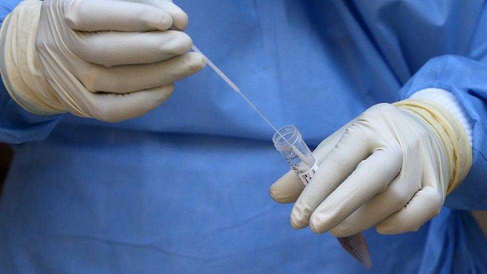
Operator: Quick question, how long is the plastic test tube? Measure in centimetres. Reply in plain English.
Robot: The length of the plastic test tube is about 11.6 cm.
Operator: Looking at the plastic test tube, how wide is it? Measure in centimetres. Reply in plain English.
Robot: The width across the plastic test tube works out to 1.7 cm.
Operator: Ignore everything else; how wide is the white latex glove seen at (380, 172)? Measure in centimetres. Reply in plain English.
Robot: The span of the white latex glove seen at (380, 172) from edge to edge is 8.5 cm.
